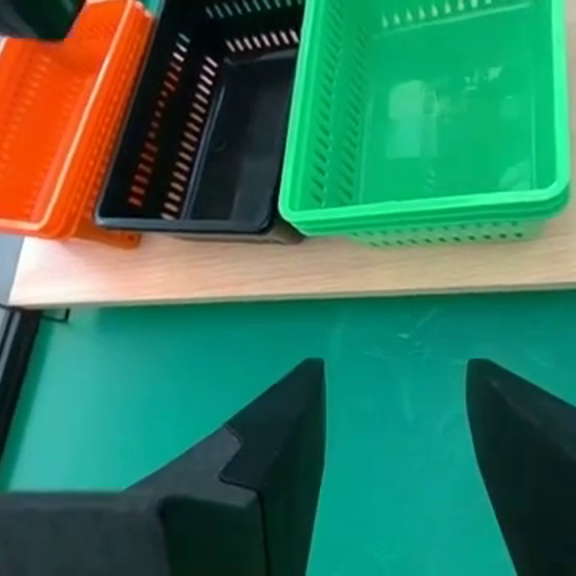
Q1. For the longest reach from an image edge to the orange basket at 23,176, should the arm enter from the right or left edge?
A1. right

Q2. Suppose a robot drags the green basket at 429,144 a little to the right. Relative to the image, is that toward the centre or away from the centre?
A2. away from the centre

